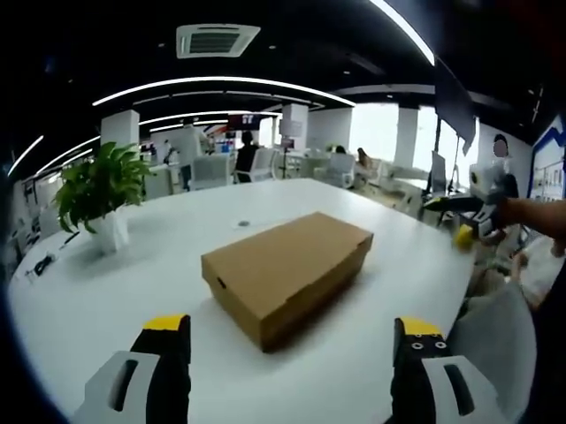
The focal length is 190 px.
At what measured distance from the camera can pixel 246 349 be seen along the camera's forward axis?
8.95 inches

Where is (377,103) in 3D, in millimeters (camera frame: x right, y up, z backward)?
(2220, 3413, -3703)

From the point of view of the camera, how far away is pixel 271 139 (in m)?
5.72

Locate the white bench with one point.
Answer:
(80, 309)

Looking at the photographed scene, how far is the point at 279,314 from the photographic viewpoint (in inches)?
8.11

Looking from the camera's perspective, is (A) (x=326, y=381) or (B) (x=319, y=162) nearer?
(A) (x=326, y=381)

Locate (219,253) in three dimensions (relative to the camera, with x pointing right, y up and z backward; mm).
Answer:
(-115, -33, -278)

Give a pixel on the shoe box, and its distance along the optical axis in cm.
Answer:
(285, 272), 25.2 cm

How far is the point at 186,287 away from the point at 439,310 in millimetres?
529

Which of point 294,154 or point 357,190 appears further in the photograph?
point 357,190

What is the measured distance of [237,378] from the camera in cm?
18.3

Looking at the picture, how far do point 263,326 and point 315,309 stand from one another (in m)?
0.12

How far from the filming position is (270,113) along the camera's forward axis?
5524mm

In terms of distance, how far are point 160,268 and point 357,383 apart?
0.46m

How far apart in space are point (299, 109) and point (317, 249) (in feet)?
20.12

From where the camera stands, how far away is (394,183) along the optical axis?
386.9 cm

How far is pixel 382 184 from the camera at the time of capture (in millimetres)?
4123

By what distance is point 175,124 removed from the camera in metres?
4.74

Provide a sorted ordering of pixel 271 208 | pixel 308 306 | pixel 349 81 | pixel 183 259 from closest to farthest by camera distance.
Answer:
1. pixel 308 306
2. pixel 183 259
3. pixel 271 208
4. pixel 349 81
